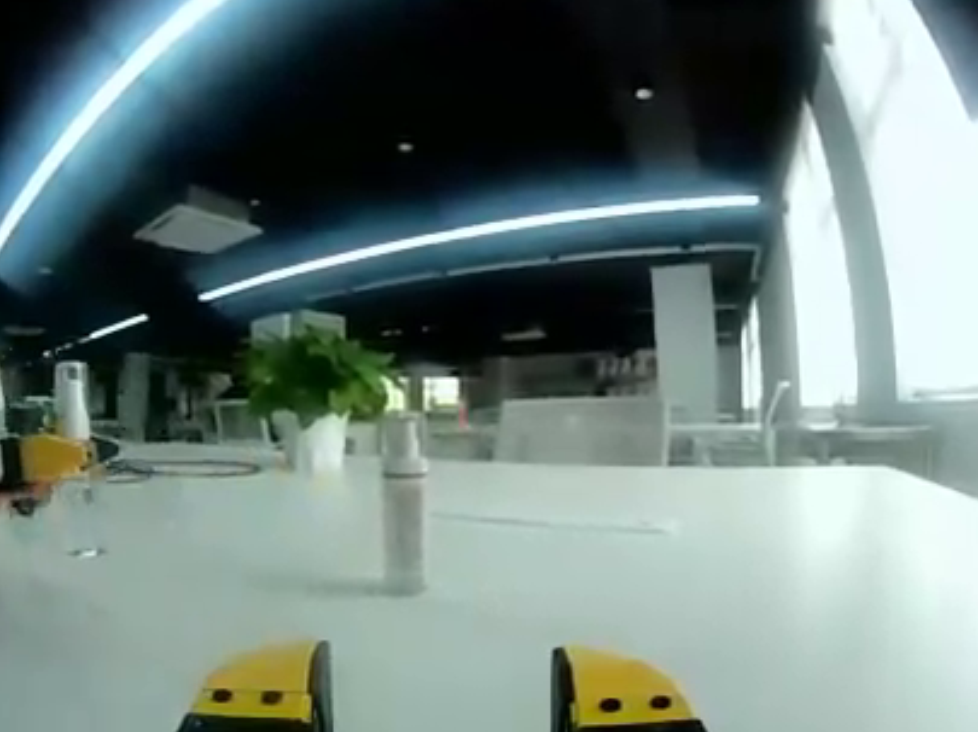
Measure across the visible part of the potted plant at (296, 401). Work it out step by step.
True size ≈ 29.0 cm
Endpoints: (249, 401), (385, 401)
Apparent size = 385 − 249 = 136 px
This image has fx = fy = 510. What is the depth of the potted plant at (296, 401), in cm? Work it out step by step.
Distance from the camera = focal length × true size / apparent size = 510 × 29.0 / 136 = 108.8 cm
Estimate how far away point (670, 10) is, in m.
1.84
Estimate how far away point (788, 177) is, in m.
3.13
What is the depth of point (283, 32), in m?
2.01
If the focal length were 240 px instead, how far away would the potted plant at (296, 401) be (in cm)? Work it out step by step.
Distance from the camera = focal length × true size / apparent size = 240 × 29.0 / 136 = 51.2 cm
